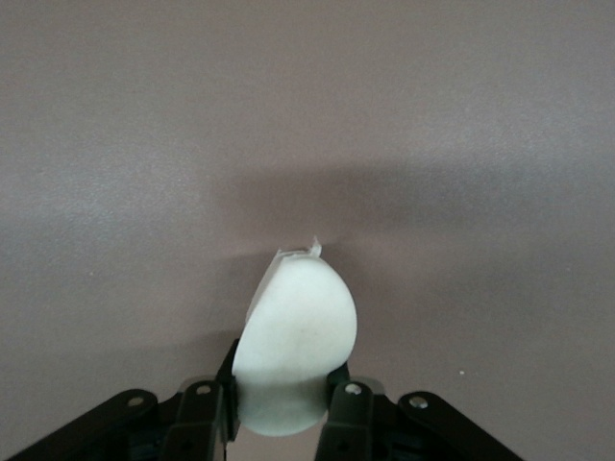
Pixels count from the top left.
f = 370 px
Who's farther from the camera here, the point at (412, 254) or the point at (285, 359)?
The point at (412, 254).

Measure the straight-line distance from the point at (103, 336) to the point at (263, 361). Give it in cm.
Roughly 8.9 centimetres.

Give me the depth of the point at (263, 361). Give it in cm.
Roughly 12.0 centimetres.

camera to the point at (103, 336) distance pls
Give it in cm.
Roughly 16.5 centimetres.

